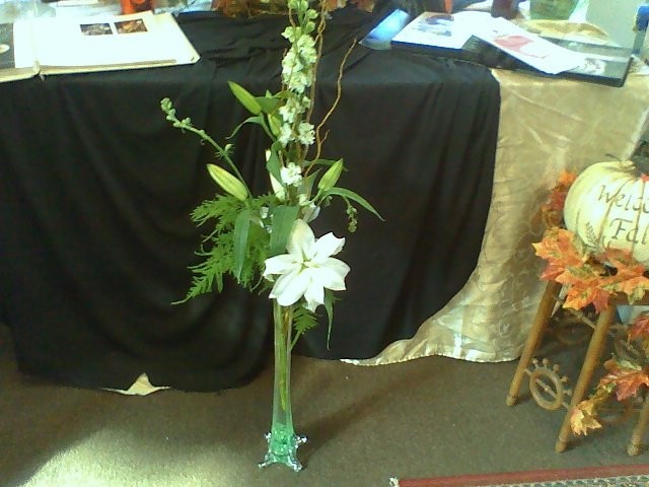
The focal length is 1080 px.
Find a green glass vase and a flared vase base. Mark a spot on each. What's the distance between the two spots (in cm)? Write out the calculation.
Green glass vase: pixel (283, 396), depth ≈ 229.4 cm
Flared vase base: pixel (283, 449), depth ≈ 237.8 cm
Offset in the image plane ≈ 13.0 cm
Depth offset = 237.8 - 229.4 = 8.4 cm
Straight-line distance = √(offset in the image plane² + depth offset²) = √(13.0² + 8.4²) = 15.5 cm
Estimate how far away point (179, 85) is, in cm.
223.7
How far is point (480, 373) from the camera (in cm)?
268.6
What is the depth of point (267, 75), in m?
2.270
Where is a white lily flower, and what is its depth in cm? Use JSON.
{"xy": [306, 268], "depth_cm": 201.5}
